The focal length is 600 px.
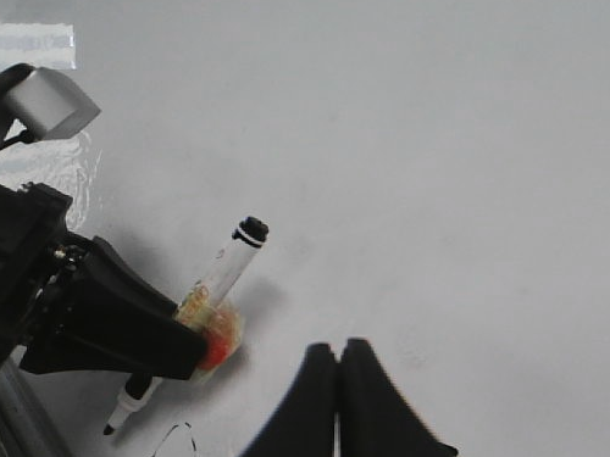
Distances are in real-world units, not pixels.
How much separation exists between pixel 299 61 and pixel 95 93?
21.2cm

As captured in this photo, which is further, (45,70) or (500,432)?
(45,70)

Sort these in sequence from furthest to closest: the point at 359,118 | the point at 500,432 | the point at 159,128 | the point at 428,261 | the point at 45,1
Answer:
1. the point at 45,1
2. the point at 159,128
3. the point at 359,118
4. the point at 428,261
5. the point at 500,432

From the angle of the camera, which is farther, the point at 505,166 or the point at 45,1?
the point at 45,1

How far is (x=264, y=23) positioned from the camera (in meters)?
0.45

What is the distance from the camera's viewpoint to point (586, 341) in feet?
0.76

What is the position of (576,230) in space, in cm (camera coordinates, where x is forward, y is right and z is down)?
(25.3, 11.7, 0.1)

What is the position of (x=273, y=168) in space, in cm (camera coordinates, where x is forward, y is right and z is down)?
(37.1, -1.9, -3.7)

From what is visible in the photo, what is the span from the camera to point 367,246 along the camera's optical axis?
30.6cm

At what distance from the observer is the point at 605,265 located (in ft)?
0.79

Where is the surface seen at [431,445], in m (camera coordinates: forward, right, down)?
(0.077, 0.016, 0.028)

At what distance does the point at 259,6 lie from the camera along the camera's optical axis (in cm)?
46.2

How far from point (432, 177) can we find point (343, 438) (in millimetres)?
230

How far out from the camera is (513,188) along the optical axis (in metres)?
0.28

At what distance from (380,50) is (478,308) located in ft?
0.61

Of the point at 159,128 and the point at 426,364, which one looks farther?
the point at 159,128

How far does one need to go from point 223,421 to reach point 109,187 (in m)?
0.22

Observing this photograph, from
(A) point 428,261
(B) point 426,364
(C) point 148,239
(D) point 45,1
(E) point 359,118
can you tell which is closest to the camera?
(B) point 426,364

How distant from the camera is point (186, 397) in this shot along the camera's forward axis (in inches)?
12.66

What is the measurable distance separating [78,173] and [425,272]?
1.029 ft

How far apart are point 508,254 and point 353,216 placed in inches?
3.48

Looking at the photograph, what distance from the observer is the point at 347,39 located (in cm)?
39.1

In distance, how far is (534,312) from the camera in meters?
0.25
